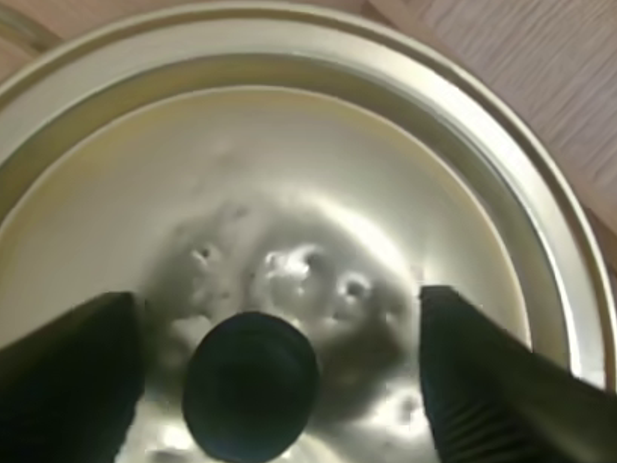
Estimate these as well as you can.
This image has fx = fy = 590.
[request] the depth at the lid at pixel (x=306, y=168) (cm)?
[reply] 14 centimeters
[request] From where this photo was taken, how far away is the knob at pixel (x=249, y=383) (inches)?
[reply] 4 inches
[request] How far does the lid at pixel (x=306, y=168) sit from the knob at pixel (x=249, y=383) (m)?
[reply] 0.05 meters
